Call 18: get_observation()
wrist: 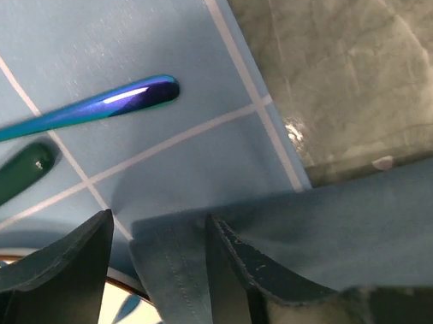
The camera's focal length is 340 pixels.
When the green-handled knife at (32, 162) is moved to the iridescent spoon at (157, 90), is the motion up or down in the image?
Up.
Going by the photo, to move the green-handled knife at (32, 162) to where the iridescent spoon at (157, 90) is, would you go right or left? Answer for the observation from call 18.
Right.
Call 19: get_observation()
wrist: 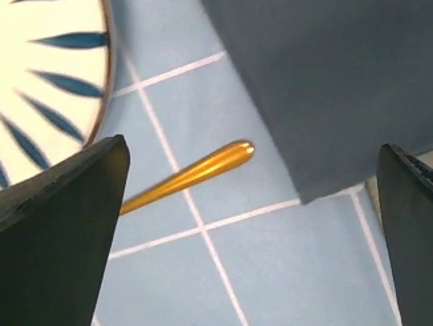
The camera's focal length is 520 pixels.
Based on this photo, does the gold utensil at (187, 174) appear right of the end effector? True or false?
False.
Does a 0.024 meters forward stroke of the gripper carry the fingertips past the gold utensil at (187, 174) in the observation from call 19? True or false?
False.
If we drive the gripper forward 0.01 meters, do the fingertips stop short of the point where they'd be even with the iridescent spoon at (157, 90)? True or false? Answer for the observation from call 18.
True.
